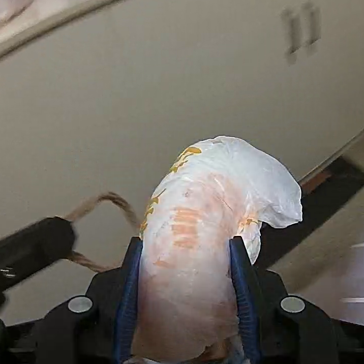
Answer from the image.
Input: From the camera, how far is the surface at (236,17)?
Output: Roughly 505 mm from the viewpoint.
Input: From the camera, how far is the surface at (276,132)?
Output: Roughly 751 mm from the viewpoint.
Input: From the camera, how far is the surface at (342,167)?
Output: Roughly 1038 mm from the viewpoint.
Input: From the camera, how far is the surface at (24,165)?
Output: Roughly 465 mm from the viewpoint.
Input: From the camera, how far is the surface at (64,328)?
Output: Roughly 68 mm from the viewpoint.
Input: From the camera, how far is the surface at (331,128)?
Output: Roughly 888 mm from the viewpoint.
